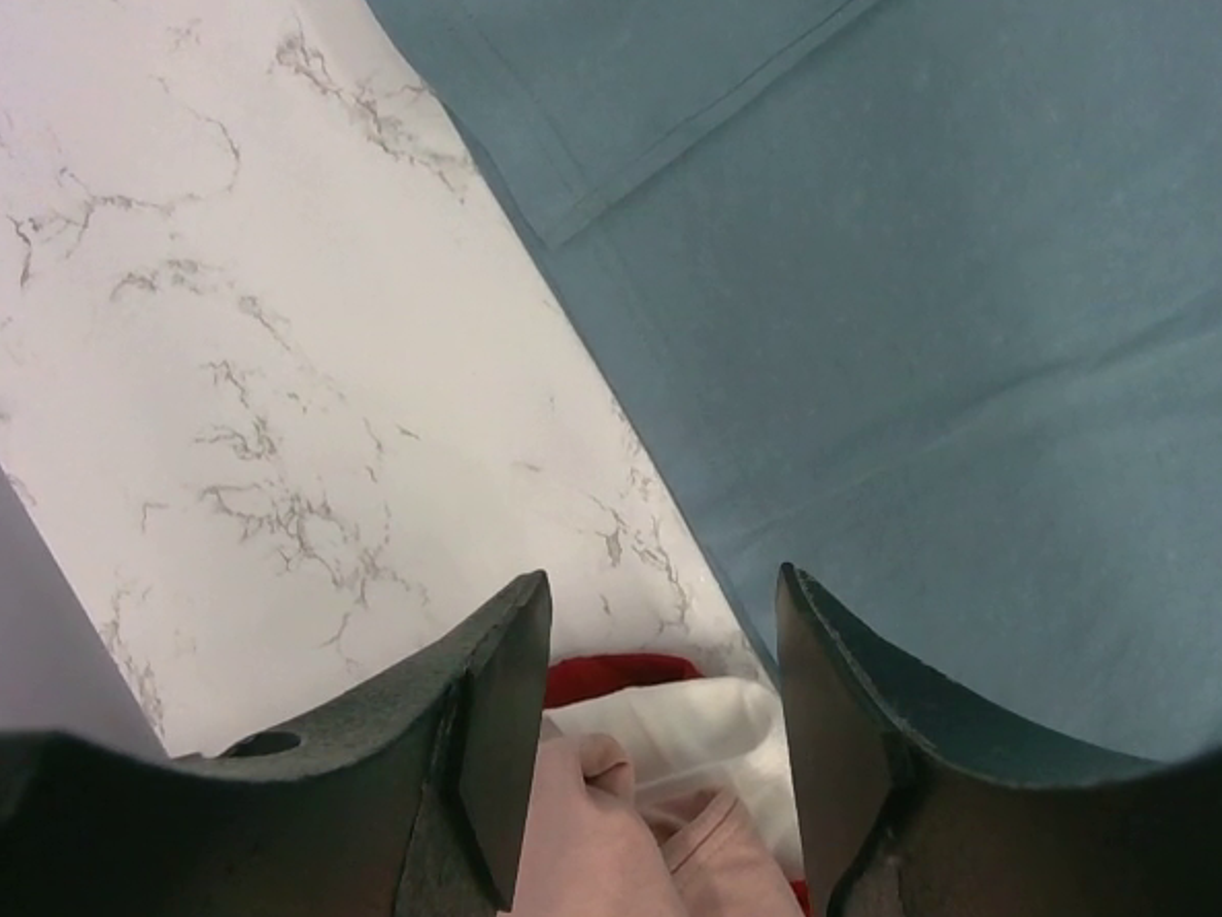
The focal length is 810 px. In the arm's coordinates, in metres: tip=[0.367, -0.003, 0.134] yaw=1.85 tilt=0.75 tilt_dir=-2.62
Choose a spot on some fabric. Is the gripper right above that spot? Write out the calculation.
Fabric: pixel (619, 897)
Spot straight below the gripper: (742, 487)
Error right in the picture ≈ -0.019 m
Error up in the picture ≈ -0.092 m
Picture right, in the arm's axes = (cos(yaw), sin(yaw)) = (cos(1.85), sin(1.85)) = (-0.276, 0.961)
Picture up, in the arm's axes = (-sin(yaw), cos(yaw)) = (-0.961, -0.276)
Move = error right × picture right + error up × picture up = -0.019 × (-0.276, 0.961) + (-0.092) × (-0.961, -0.276) = (0.094, 0.007) m
Target = tip + move = (0.367, -0.003) + (0.094, 0.007) = (0.461, 0.004) m
Distance to move = √(0.094² + 0.007²) = 0.094 m
Lined up (within 0.02 m)? 0.094 ≥ 0.02, so no
